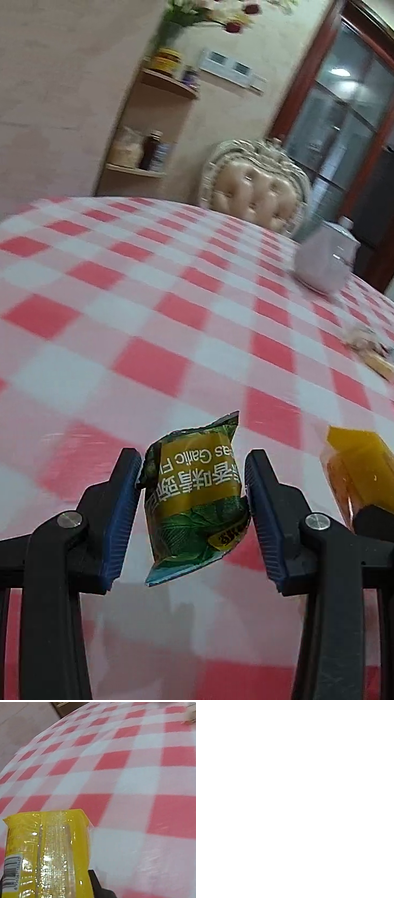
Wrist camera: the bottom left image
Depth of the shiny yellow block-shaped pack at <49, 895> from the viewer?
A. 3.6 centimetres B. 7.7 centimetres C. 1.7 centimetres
B
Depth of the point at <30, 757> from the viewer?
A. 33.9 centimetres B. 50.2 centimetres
B
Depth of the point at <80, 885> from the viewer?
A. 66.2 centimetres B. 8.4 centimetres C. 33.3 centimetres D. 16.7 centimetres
B
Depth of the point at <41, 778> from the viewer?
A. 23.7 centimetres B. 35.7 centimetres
B
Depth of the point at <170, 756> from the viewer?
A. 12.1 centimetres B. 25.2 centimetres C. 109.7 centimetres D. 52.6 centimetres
B
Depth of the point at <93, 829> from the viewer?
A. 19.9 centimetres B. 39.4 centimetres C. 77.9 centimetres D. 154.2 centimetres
A
